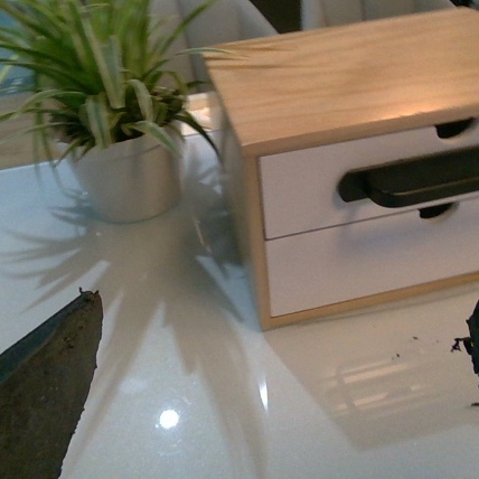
Estimate the distance between the fingertips and the drawer at 367,257. [mm]
roughly 331 millimeters
